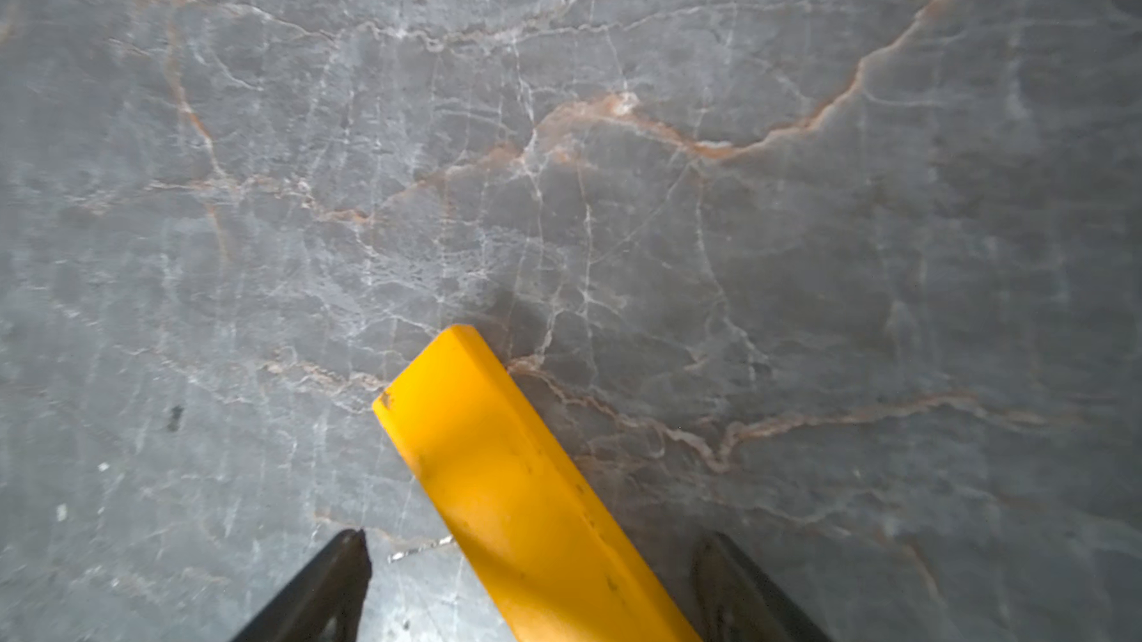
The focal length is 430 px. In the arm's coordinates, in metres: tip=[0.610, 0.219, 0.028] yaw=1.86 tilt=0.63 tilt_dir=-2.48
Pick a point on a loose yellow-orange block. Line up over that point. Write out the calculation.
Loose yellow-orange block: pixel (531, 522)
Where the gripper would land: (540, 551)
Offset right in the image ~ -0.001 m
Offset up in the image ~ 0.009 m
Image right, in the arm's axes = (cos(yaw), sin(yaw)) = (cos(1.86), sin(1.86)) = (-0.285, 0.958)
Image up, in the arm's axes = (-sin(yaw), cos(yaw)) = (-0.958, -0.285)
Move = offset right * image right + offset up * image up = -0.001 * (-0.285, 0.958) + 0.009 * (-0.958, -0.285) = (-0.008, -0.004) m
Target = tip + move = (0.610, 0.219) + (-0.008, -0.004) = (0.602, 0.215) m
Length of the move = sqrt((-0.008)**2 + (-0.004)**2) = 0.009 m
Lined up to begin with (within 0.02 m)? 0.009 < 0.02, so yes
